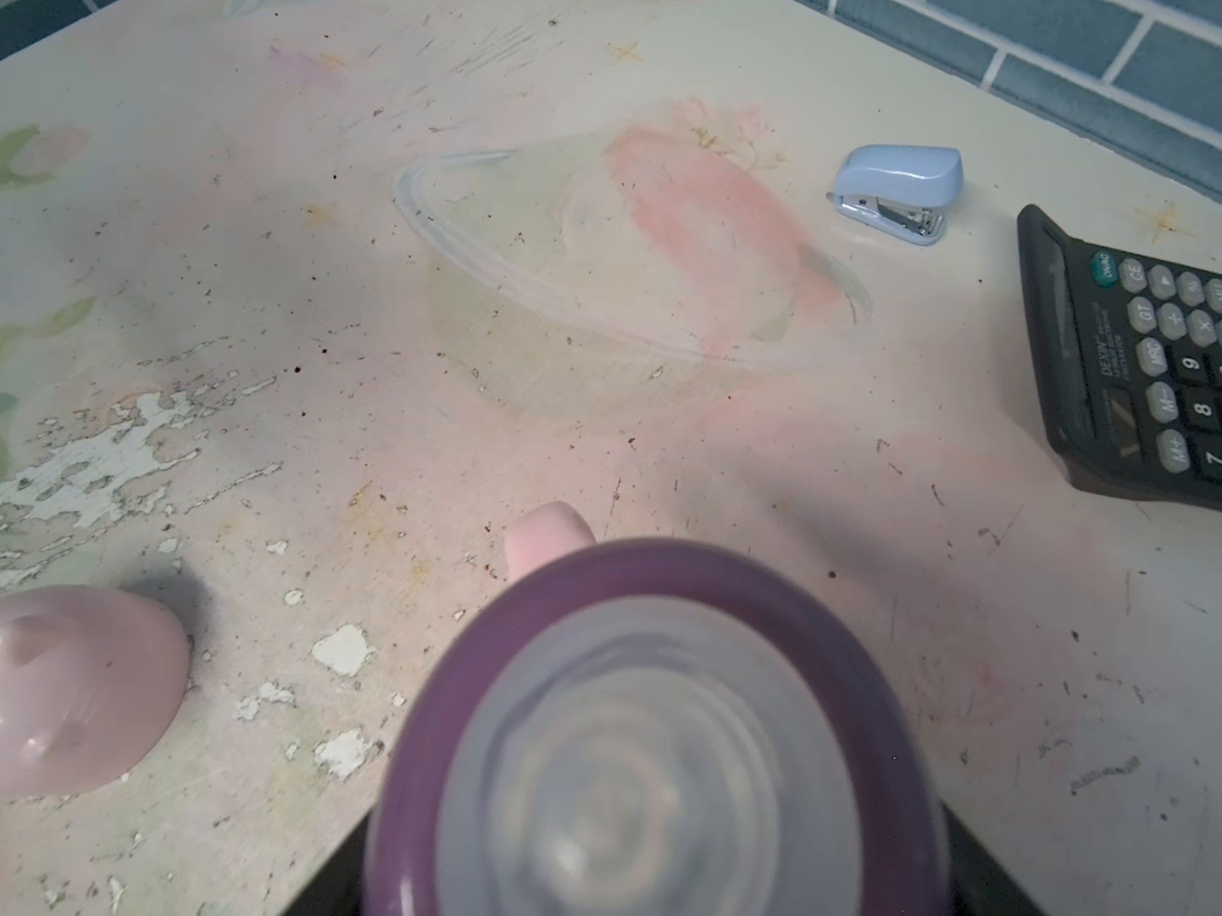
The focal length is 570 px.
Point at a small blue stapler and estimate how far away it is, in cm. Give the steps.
Location: (894, 191)
Edge pixels: (846, 159), (950, 203)
Span in pixels = √((950 − 846)² + (203 − 159)²) = 113 px
Physical span ≈ 5.6 cm
Depth = focal length × physical span / span in pixels = 570 × 5.6 / 113 = 28.2 cm
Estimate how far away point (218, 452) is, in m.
0.27
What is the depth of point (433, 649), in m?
0.23
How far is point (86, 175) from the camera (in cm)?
34.2
